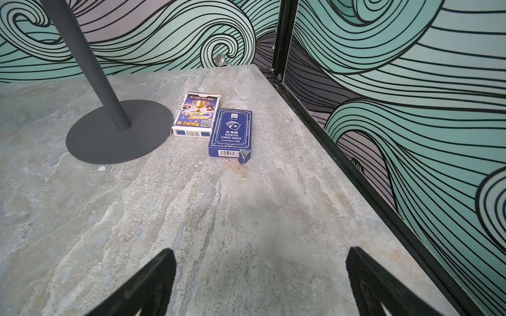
Q: Check the distance from my fingertips to the blue box at (230, 137). (in cm)
A: 19.7 cm from the fingertips.
